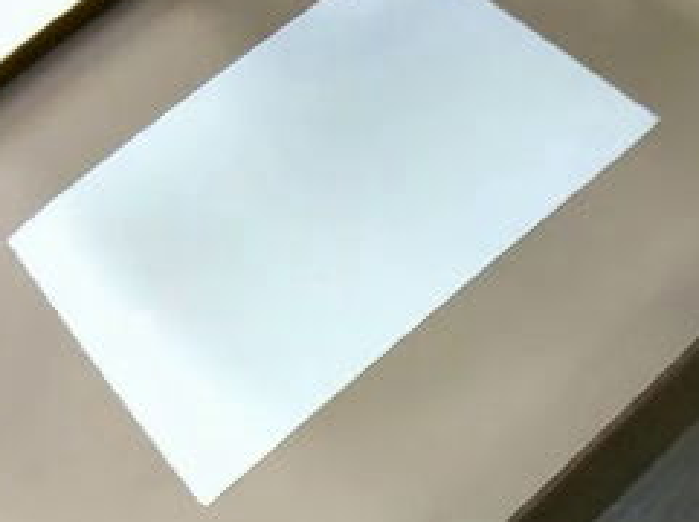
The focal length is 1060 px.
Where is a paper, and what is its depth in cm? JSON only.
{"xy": [279, 230], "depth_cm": 47.2}
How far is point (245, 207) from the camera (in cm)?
48.2
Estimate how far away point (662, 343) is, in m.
0.42
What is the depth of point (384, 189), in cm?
47.0
